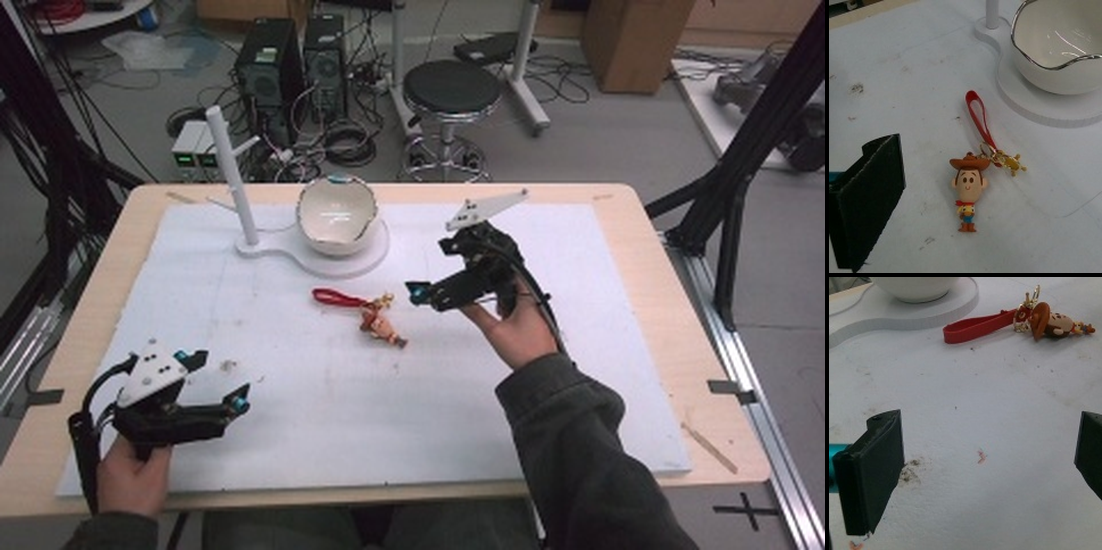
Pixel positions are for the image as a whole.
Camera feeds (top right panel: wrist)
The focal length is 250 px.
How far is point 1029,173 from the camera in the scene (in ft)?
0.85

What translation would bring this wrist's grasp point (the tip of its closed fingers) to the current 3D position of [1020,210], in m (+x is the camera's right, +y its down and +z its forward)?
(0.039, 0.066, 0.126)

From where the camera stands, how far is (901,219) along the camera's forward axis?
0.798 feet

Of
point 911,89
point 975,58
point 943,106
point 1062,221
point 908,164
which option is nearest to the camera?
point 1062,221

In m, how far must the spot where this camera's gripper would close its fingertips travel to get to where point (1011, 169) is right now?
0.14

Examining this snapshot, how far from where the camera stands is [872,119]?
0.32 metres

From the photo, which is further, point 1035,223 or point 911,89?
point 911,89

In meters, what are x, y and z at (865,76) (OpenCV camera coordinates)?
(-0.146, -0.088, 0.371)

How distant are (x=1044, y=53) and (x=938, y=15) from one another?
0.23m

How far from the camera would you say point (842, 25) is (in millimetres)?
488

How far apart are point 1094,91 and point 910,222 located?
26.2 centimetres

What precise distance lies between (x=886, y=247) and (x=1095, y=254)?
18.7 centimetres

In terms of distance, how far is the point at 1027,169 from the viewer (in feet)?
0.86

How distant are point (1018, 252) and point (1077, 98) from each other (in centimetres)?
19.2

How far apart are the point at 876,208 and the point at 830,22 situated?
549 mm

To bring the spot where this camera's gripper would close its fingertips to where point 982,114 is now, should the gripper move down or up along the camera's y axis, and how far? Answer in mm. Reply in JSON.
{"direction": "up", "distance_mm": 34}

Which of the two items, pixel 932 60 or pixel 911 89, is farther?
pixel 932 60

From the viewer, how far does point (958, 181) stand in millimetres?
239

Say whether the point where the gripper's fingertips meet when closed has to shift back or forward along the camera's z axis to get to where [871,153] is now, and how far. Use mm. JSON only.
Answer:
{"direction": "back", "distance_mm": 31}

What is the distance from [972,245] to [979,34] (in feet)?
1.04

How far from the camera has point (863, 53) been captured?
1.327 feet

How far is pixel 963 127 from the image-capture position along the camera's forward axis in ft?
0.99

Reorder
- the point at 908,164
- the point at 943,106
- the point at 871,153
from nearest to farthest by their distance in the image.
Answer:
the point at 871,153, the point at 908,164, the point at 943,106

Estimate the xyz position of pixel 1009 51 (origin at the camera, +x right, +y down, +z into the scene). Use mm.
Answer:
(64, -124, 357)

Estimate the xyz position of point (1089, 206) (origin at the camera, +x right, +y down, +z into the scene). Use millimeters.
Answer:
(121, 68, 233)

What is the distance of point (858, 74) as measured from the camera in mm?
376

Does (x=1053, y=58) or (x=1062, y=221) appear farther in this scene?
(x=1053, y=58)
